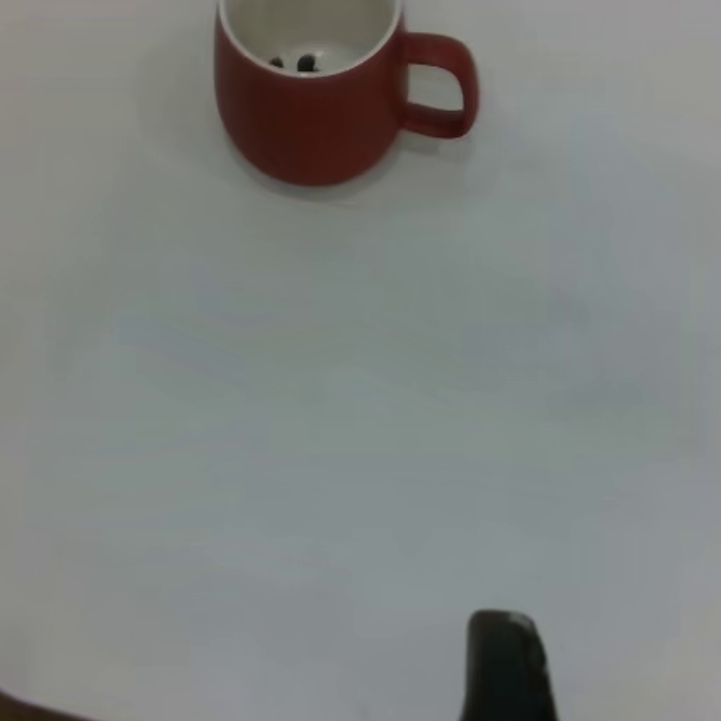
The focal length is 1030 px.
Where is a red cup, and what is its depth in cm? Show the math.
Position in the image: (312, 87)
Endpoints: (215, 85), (478, 85)
Size in pixels = 478 - 215 = 263 px
True size ≈ 12.3 cm
Depth = focal length * true size / size in pixels = 1030 * 12.3 / 263 = 48.2 cm
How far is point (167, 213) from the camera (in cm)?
50.8
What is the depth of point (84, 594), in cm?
44.7
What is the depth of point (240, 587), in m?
0.45
